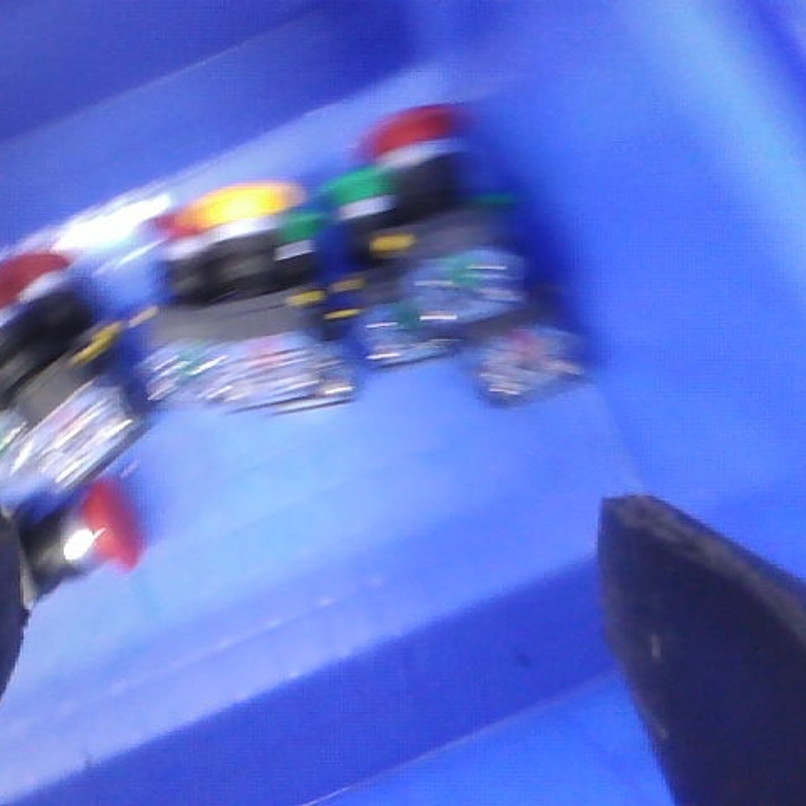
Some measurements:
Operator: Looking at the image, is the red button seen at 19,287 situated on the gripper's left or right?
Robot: left
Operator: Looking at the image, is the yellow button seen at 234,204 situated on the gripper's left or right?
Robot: left
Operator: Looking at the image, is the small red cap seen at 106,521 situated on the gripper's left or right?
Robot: left
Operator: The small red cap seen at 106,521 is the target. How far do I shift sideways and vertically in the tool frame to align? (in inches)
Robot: left by 2.7 in / down by 3.3 in
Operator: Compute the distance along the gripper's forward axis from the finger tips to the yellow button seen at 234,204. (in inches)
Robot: roughly 7.9 in
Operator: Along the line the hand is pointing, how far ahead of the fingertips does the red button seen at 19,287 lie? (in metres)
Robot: roughly 0.205 m
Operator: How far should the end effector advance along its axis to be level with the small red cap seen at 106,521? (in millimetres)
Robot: roughly 163 mm
